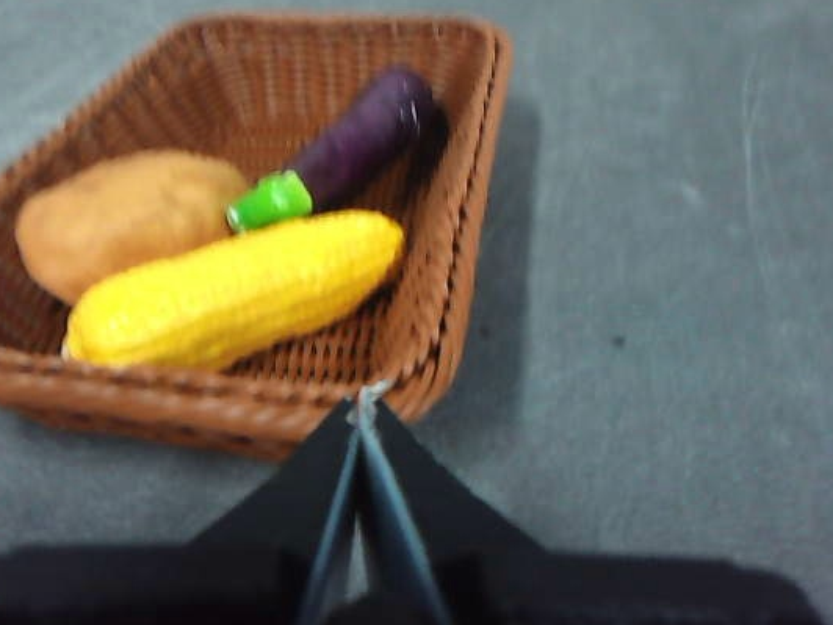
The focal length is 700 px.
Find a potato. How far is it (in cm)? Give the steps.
Pixel: (143, 207)
Edges: (22, 260), (235, 167)
Apparent size = sqrt((235 - 22)**2 + (260 - 167)**2) = 232 px
Physical size ~ 8.6 cm
Distance from the camera = focal length * physical size / apparent size = 700 * 8.6 / 232 = 25.9 cm
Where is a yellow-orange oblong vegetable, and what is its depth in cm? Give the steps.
Pixel: (209, 306)
Edges: (67, 352), (401, 248)
Apparent size = sqrt((401 - 67)**2 + (352 - 248)**2) = 350 px
Physical size ~ 12.7 cm
Distance from the camera = focal length * physical size / apparent size = 700 * 12.7 / 350 = 25.4 cm
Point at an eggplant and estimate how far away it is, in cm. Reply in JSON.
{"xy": [393, 113], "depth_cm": 33.2}
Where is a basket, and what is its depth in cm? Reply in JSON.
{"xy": [240, 90], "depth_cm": 41.4}
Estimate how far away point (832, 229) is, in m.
0.331
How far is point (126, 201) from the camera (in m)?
0.255
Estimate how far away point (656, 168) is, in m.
0.378
